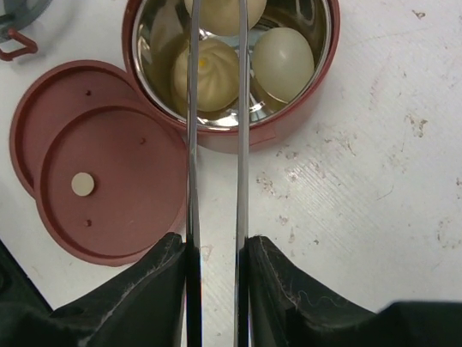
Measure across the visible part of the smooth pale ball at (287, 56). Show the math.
Real size ≈ 4.7 cm
Edges: (260, 84), (305, 39)
Size in pixels = sqrt((305 - 260)^2 + (84 - 39)^2) = 64 px
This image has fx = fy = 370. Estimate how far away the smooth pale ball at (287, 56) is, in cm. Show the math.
Depth = focal length * real size / size in pixels = 370 * 4.7 / 64 = 27.2 cm
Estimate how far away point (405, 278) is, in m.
0.30
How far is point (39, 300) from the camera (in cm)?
35.2
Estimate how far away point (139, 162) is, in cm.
33.2
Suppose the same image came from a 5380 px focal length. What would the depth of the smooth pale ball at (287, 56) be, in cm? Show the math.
Depth = focal length * real size / size in pixels = 5380 * 4.7 / 64 = 395.1 cm
